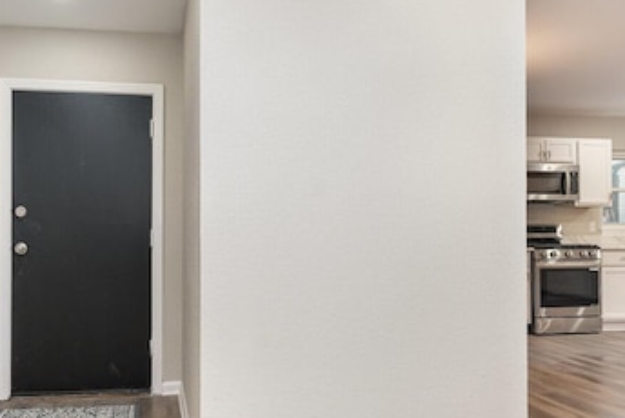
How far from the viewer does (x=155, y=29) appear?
337cm

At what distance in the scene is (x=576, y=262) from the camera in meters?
5.81

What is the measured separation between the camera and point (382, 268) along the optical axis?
2080 mm

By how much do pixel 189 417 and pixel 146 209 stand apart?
4.67 feet

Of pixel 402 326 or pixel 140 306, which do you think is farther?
pixel 140 306

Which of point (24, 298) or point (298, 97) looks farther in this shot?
point (24, 298)

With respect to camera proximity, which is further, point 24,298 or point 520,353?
point 24,298

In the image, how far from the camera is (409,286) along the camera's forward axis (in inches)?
82.9

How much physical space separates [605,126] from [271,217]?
5971 mm

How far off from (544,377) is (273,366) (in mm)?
2748

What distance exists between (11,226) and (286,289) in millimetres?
2102

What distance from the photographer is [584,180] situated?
20.4 feet

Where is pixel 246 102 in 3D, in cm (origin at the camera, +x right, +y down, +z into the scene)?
(-24, -38, 195)

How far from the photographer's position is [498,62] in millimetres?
2238

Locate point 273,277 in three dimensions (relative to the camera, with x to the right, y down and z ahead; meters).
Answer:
(-0.15, 0.25, 1.96)

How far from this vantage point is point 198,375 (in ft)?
6.35

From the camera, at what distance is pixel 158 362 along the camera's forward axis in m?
3.30

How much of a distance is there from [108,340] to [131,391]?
1.17 ft

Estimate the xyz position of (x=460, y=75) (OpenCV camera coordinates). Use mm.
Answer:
(542, -499, 2196)

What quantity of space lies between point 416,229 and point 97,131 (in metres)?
2.16

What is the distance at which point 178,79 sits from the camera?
136 inches
